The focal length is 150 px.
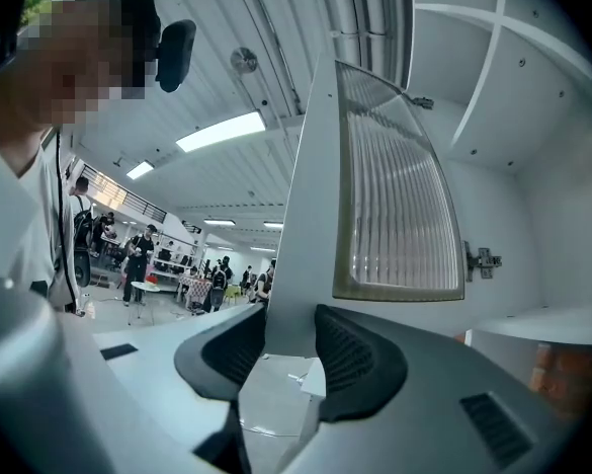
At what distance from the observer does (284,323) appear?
0.10 m

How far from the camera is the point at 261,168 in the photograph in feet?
7.20

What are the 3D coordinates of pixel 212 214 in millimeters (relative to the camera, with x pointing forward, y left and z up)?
(3857, 2310, 619)

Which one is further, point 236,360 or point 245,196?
point 245,196

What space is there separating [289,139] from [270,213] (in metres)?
1.94

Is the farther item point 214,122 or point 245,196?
point 245,196

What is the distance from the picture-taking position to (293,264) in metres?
0.10

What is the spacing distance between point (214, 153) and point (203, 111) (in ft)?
2.33

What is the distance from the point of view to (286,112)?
130.6cm

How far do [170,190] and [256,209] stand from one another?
2312 millimetres

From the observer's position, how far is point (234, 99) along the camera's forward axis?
3.784 feet

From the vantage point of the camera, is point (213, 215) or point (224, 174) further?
point (213, 215)

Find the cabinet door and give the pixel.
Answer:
(307, 222)

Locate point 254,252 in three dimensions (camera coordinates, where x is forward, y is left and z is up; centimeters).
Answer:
(464.7, 128.8, -49.2)

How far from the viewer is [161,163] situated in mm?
2088

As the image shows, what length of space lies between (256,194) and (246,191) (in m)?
0.21

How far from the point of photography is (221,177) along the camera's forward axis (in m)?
2.50

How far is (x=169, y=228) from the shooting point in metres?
3.83
